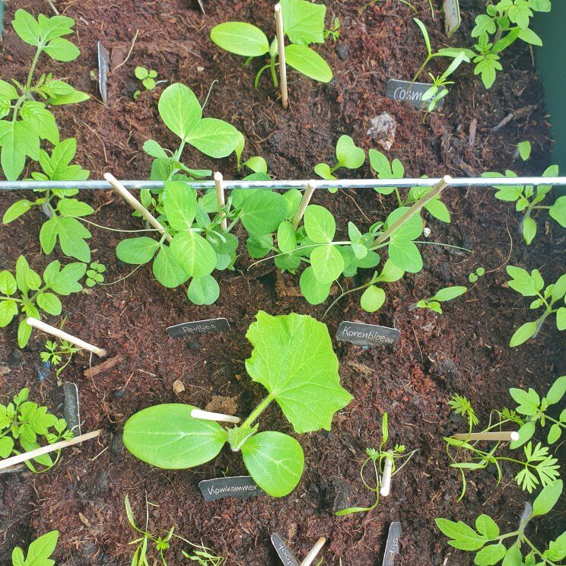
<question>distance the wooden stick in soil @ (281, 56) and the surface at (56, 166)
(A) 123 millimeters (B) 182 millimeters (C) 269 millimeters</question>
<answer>A</answer>
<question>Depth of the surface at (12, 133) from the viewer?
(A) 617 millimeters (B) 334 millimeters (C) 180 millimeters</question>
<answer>B</answer>
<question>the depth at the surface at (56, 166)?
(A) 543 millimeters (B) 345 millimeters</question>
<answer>B</answer>
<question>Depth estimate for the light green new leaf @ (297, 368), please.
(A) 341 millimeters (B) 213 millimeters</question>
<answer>A</answer>
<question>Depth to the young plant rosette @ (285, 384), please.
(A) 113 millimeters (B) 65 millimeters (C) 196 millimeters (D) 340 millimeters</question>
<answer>D</answer>
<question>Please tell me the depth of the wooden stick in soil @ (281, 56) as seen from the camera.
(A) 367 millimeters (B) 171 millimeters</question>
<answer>A</answer>
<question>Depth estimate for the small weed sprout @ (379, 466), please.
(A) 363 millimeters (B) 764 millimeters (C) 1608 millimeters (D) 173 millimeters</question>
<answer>A</answer>
